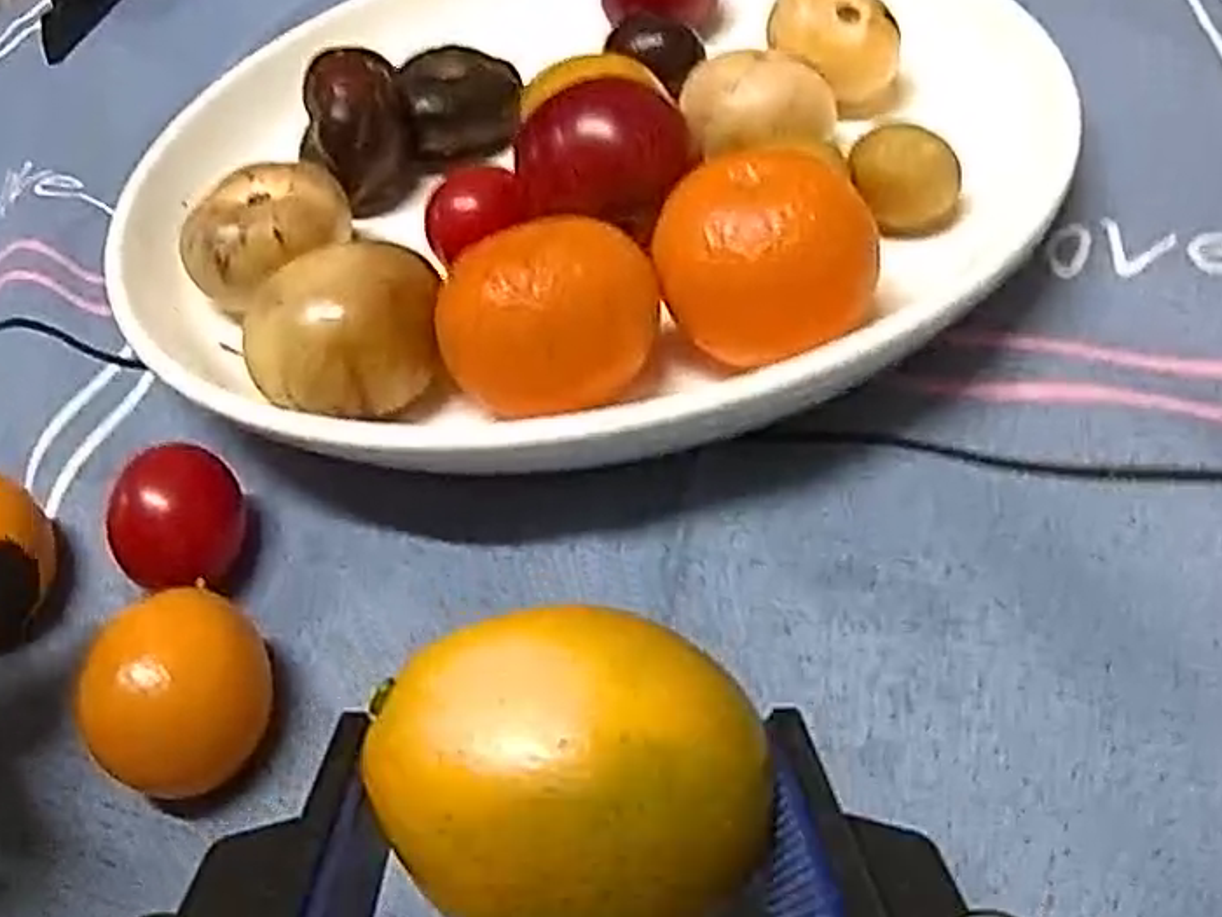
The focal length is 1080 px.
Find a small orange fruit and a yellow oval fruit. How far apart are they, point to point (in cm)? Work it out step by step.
Small orange fruit: at (170, 704), depth ≈ 16.6 cm
Yellow oval fruit: at (557, 767), depth ≈ 9.4 cm
Offset in the image plane ≈ 6.7 cm
Depth offset = 16.6 − 9.4 = 7.2 cm
Distance = √(offset in the image plane² + depth offset²) = √(6.7² + 7.2²) = 9.8 cm
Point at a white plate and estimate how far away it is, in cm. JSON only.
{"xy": [985, 74], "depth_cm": 25.8}
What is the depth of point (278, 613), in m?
0.206
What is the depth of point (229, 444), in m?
0.245
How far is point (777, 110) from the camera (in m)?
0.245
